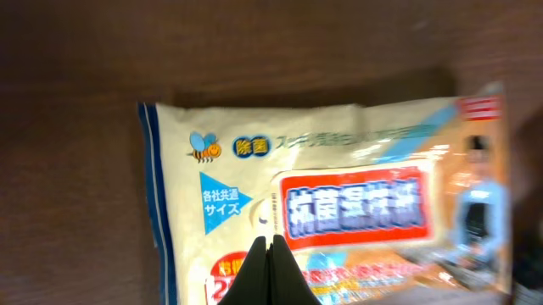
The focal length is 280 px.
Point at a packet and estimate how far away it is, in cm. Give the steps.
Pixel: (372, 181)
Endpoints: (149, 207), (507, 198)
Size in the image = sqrt((507 - 149)**2 + (207 - 198)**2) = 358 px
Real size ~ 21.1 cm
Depth = focal length * real size / size in the image = 280 * 21.1 / 358 = 16.5 cm
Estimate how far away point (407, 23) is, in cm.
19.4
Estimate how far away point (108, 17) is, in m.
0.165
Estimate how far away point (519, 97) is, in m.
0.208
